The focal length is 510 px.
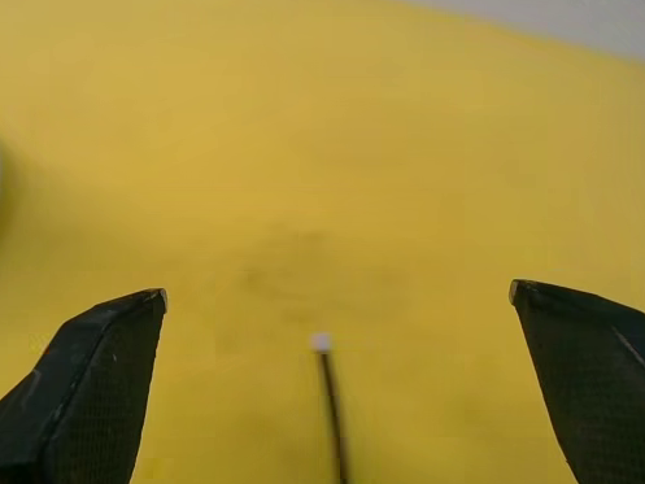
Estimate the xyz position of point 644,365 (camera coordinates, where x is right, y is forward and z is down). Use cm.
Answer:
(4.2, 6.7, 1.6)

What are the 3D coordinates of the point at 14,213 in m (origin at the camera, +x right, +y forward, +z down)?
(-0.110, 0.175, -0.010)

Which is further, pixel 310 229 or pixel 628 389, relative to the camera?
pixel 310 229

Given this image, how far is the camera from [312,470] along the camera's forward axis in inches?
5.19

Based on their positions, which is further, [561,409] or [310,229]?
[310,229]

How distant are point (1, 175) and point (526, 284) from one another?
0.185 m

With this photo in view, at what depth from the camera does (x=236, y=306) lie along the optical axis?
165 mm

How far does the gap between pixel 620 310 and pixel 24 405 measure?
0.085m

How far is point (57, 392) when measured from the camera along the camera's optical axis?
6.2 cm

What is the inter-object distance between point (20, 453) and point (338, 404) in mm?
102

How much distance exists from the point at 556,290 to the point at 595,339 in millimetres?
19

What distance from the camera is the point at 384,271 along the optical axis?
18.3 centimetres

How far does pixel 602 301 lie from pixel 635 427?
2.1 cm

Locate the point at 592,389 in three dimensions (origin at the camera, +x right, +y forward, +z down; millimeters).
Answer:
(41, 77, 22)

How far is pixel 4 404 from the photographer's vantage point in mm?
61

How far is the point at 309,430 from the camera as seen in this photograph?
140 millimetres

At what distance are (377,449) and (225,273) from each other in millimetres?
77

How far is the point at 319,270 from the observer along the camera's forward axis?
181 millimetres

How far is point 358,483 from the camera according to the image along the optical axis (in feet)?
0.429

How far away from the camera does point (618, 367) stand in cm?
7.2
